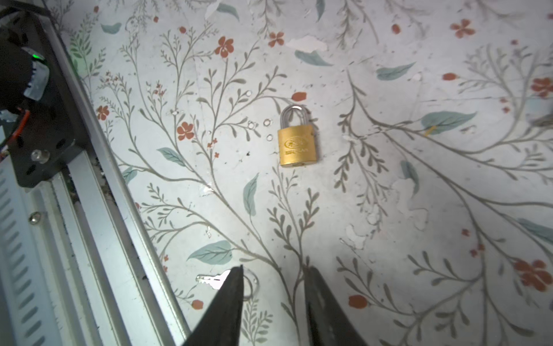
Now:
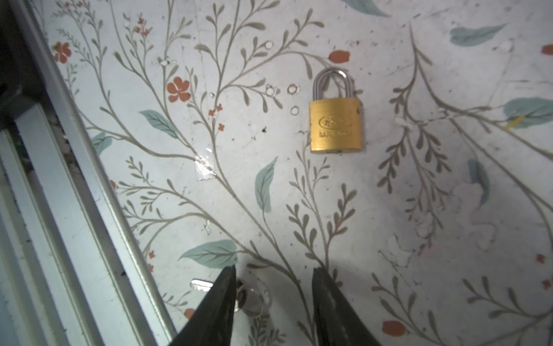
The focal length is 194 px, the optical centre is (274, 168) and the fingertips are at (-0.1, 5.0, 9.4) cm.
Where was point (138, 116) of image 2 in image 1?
[156, 152]
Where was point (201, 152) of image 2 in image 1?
[202, 175]
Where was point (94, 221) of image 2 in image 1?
[122, 236]
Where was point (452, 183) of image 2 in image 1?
[390, 180]
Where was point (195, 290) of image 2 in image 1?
[199, 284]
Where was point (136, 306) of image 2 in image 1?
[154, 302]
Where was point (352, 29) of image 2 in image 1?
[307, 76]
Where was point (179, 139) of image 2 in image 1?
[186, 166]
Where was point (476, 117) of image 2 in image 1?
[402, 129]
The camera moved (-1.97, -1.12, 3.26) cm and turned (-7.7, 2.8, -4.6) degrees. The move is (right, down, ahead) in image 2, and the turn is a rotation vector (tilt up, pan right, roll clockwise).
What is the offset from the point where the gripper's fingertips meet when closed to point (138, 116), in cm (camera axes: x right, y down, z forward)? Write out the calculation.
In image 1: (156, 152)
Lens distortion: small
Corrected for the turn = (156, 152) rotated by (7.7, -2.8, 4.6) degrees = (142, 114)
Disparity in x = 142 - 138 = 4 px, too small to triangulate
Depth ≈ 12.1 cm
Right of the camera = (x - centre x) × depth / focal length = (138 - 274) × 12.1 / 194 = -8.5 cm
Down from the camera = (y - centre y) × depth / focal length = (116 - 168) × 12.1 / 194 = -3.2 cm
From the fingertips = (right, down, depth) - fingertips = (-8.5, -3.2, 12.1) - (-0.1, 5.0, 9.4) = (-8.4, -8.2, 2.7) cm
Would closing now pinch that exact spot? no
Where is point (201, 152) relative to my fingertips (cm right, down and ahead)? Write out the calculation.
In image 1: (202, 175)
Lens distortion: small
Corrected for the turn = (202, 175) rotated by (7.7, -2.8, 4.6) degrees = (191, 142)
Disparity in x = 191 - 201 = -10 px
Pixels from centre = 191 - 274 = -83 px
Depth = (focal length × move right - pixels from centre × move ahead) / disparity = (194 × (-1.97) - (-83) × 3.26) / (-10) = (-382.18 - (-270.58)) / (-10) = -111.6 / (-10) = 11.2 cm
Right of the camera = (x - centre x) × depth / focal length = (201 - 274) × 11.2 / 194 = -4.2 cm
Down from the camera = (y - centre y) × depth / focal length = (152 - 168) × 11.2 / 194 = -0.9 cm
From the fingertips = (right, down, depth) - fingertips = (-4.2, -0.9, 11.2) - (-0.1, 5.0, 9.4) = (-4.1, -5.9, 1.8) cm
Would closing now pinch that exact spot? no
